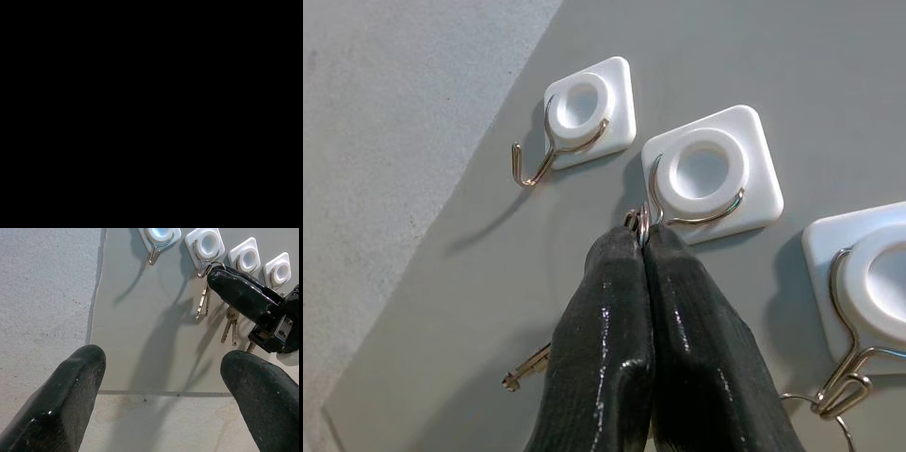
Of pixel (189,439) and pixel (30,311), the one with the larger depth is pixel (189,439).
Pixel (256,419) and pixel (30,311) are 21.7 centimetres apart.
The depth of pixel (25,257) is 18.0 centimetres.
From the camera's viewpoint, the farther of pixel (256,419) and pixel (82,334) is pixel (82,334).
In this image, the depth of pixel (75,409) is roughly 6.5 centimetres.
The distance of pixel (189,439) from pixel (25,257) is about 36.0 centimetres.
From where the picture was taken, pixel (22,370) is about 21.6 centimetres away.
